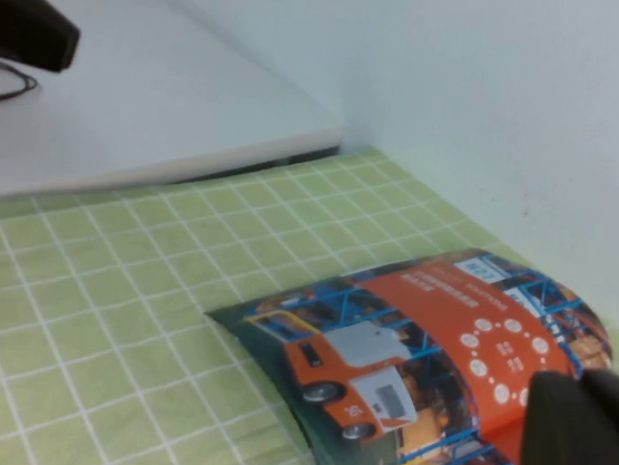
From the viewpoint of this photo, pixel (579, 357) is 539 millimeters away.
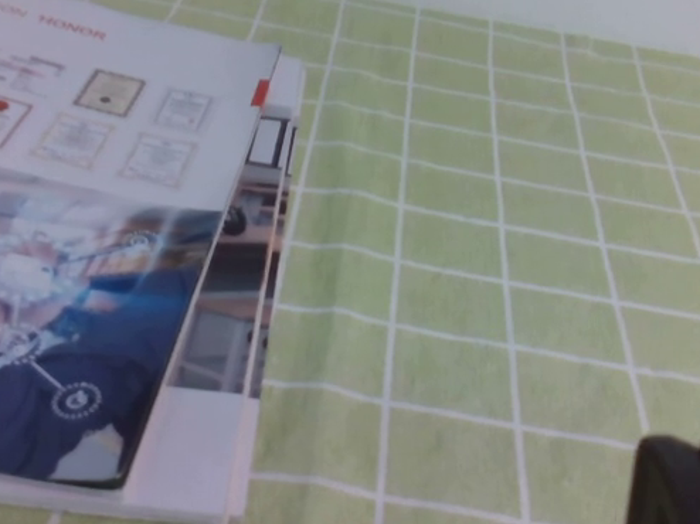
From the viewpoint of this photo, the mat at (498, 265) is 406 millimeters away.
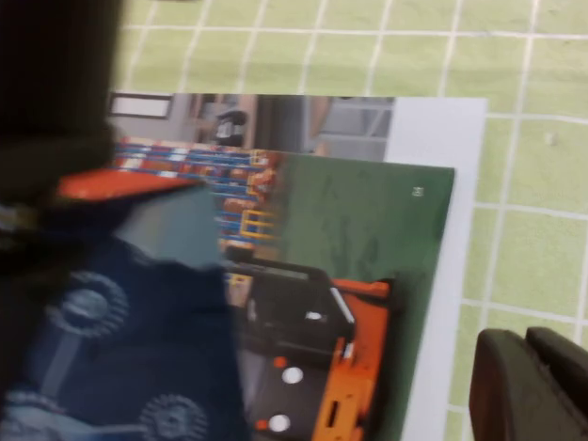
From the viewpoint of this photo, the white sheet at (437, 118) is 316 millimeters away.
